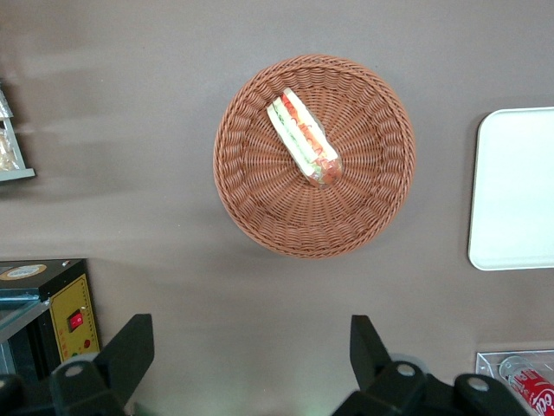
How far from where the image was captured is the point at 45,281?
498mm

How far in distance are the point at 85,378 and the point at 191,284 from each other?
50.8 centimetres

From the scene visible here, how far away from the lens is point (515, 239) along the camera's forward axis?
565 mm

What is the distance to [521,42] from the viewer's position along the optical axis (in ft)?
1.639

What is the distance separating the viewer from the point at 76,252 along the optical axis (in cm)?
58.3

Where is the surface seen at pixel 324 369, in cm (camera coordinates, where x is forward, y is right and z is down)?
(62.8, 8.4, 29.5)

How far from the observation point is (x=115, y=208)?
56.4 centimetres

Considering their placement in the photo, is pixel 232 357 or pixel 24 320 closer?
pixel 24 320

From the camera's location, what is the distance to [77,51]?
0.510 meters

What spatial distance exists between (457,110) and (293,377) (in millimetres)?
546

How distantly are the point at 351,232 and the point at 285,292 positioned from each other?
163 mm

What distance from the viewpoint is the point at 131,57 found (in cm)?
51.1

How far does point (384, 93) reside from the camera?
46.0cm

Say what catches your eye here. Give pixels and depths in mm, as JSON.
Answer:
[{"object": "sandwich", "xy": [303, 139], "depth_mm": 433}, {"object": "basket", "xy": [260, 209], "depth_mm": 545}]

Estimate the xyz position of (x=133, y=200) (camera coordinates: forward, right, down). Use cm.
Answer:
(56.1, -24.4, -2.0)

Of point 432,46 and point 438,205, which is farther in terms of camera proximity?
point 438,205

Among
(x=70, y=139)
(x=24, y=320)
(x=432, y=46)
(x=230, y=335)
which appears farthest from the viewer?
(x=230, y=335)

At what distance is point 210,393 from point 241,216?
0.373 metres
